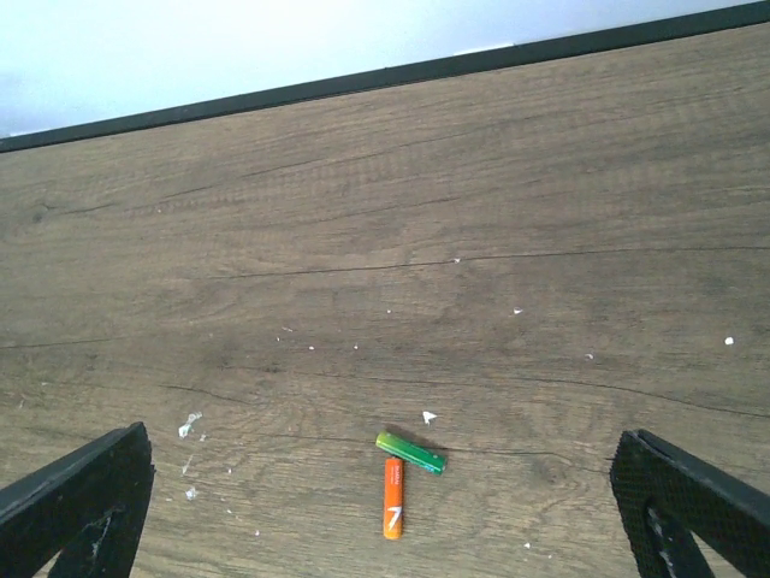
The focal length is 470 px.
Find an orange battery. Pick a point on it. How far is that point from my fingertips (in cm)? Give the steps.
Where the fingertips would meet: pixel (390, 458), depth: about 9.5 cm
Orange battery: pixel (394, 466), depth: about 27.7 cm
Ahead = object depth - fingertip depth = 27.7 - 9.5 = 18.2 cm
Right of the fingertips: about 0.5 cm
Down from the fingertips: about 7.1 cm
Total distance = sqrt(ahead^2 + right^2 + down^2) = sqrt(18.2^2 + 0.5^2 + 7.1^2) = 19.5 cm
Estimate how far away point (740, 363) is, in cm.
25.2
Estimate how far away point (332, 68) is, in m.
0.438
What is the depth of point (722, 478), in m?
0.069
